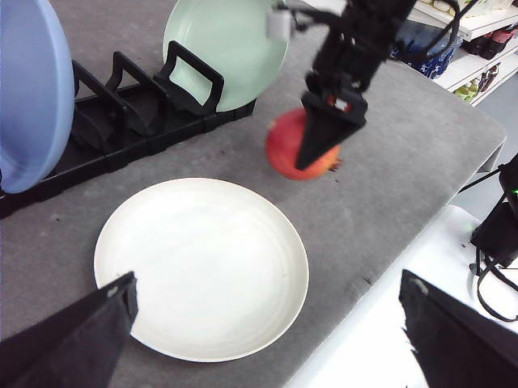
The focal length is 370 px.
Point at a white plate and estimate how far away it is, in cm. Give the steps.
Location: (216, 258)
Edge pixels: (148, 188), (260, 349)
Apparent span = sqrt((260 - 148)^2 + (349 - 188)^2) = 196 px
Physical span: about 19.9 cm
Distance from the camera = focal length * physical span / apparent span = 370 * 19.9 / 196 = 37.6 cm
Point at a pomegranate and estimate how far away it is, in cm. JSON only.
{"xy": [286, 129], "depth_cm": 40.7}
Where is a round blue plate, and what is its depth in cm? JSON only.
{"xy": [36, 81], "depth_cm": 32.9}
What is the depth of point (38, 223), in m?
0.361
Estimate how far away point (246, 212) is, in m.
0.425
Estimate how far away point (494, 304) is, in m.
0.448
